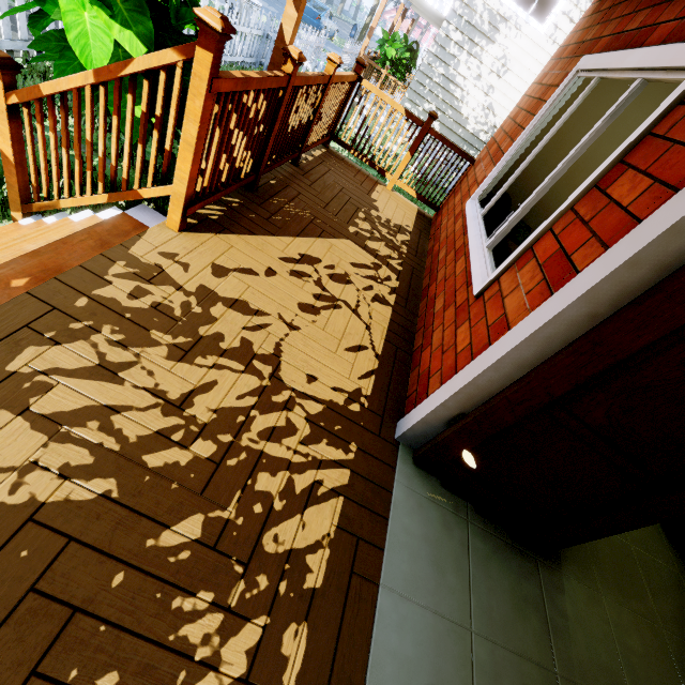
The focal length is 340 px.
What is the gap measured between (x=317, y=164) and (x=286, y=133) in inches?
47.8

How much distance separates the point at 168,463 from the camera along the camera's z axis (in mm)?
1389

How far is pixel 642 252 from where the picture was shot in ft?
3.75

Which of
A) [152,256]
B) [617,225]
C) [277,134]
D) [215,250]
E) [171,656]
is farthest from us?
[277,134]

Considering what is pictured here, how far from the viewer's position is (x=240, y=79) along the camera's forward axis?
6.35ft

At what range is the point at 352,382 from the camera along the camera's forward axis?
2.18 metres

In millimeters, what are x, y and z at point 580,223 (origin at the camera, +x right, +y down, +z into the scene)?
(1115, -559, 1604)

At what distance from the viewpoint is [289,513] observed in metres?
1.49

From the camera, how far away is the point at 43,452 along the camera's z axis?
4.00ft

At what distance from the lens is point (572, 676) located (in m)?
1.64

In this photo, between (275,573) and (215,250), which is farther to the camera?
(215,250)

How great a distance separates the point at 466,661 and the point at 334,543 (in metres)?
0.74

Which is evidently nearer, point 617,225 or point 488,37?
point 617,225

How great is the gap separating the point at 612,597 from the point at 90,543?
281 centimetres

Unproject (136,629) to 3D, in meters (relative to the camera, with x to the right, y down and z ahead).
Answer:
(-0.64, 0.89, 1.06)

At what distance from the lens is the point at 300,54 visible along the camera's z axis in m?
2.43

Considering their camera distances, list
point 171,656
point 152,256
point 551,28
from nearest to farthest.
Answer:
point 171,656 → point 152,256 → point 551,28

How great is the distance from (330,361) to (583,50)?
3.52 meters

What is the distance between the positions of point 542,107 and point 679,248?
2.89 m

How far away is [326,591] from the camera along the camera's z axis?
1.37m

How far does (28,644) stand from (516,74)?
1391 cm

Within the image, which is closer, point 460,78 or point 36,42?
point 36,42

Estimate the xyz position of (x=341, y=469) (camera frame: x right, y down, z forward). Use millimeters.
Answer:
(-3, 649, 1753)
